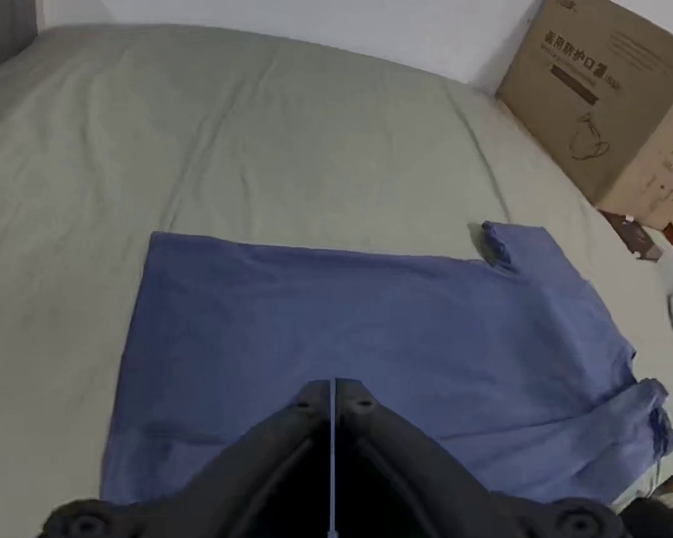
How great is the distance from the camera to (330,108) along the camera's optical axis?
615mm

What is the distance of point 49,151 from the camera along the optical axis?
1.173 ft

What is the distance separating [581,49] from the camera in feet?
2.395

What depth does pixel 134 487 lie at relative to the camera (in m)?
0.197

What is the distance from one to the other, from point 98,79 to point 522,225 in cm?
79.2

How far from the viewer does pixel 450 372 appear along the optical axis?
0.336 metres

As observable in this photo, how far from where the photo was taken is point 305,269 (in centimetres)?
36.5

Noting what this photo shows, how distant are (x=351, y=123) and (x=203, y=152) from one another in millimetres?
285

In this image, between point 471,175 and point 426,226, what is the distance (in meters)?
0.221

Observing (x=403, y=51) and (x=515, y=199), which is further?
(x=403, y=51)

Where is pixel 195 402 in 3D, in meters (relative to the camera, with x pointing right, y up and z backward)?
(-0.108, -0.105, -0.253)

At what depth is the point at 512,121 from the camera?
946 mm

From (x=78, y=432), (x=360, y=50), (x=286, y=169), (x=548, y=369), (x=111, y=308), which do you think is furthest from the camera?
(x=360, y=50)

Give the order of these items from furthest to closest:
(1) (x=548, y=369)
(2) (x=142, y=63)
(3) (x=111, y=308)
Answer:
1. (2) (x=142, y=63)
2. (1) (x=548, y=369)
3. (3) (x=111, y=308)

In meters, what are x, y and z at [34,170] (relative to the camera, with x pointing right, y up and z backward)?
(-0.382, 0.115, -0.331)

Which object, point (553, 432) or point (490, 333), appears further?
point (490, 333)

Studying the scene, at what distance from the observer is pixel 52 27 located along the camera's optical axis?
0.625 metres

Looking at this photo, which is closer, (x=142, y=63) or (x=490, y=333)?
(x=490, y=333)

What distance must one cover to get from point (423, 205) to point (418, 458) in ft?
1.511

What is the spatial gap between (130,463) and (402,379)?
23.9cm

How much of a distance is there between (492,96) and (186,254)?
1.178 metres

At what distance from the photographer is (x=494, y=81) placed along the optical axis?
1.066 metres

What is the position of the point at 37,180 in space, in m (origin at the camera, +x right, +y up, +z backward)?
(-0.365, 0.099, -0.325)
